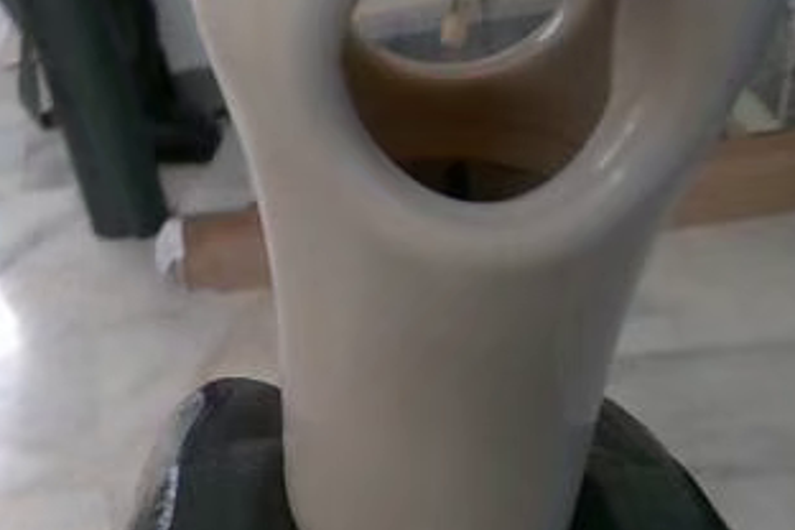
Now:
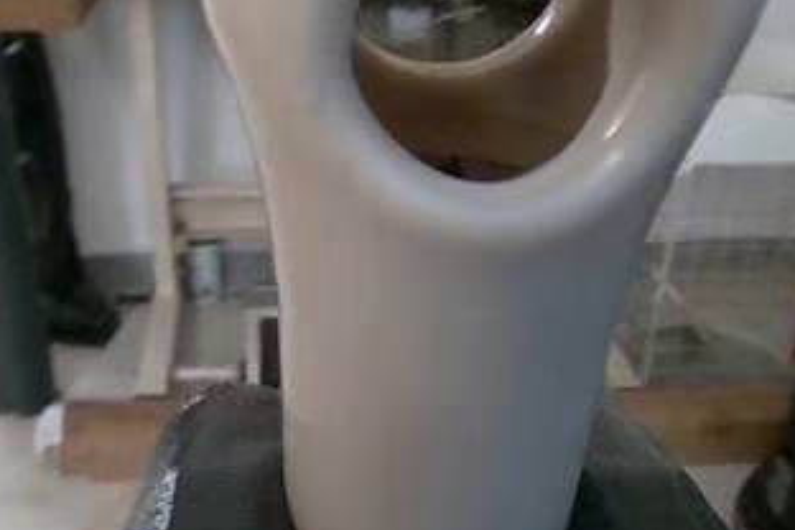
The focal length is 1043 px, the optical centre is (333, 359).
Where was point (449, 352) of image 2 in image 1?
moved
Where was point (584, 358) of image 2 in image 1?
on the gripper
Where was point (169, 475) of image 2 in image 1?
on the gripper
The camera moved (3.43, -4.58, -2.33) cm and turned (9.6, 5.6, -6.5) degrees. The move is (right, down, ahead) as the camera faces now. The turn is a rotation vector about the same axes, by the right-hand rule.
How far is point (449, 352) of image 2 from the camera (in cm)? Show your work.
In image 1: it moved, so can't triangulate
Estimated depth ≈ 6.0 cm
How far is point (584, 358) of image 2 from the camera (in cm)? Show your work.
In image 1: it moves with the camera, so can't triangulate
Estimated depth ≈ 6.4 cm
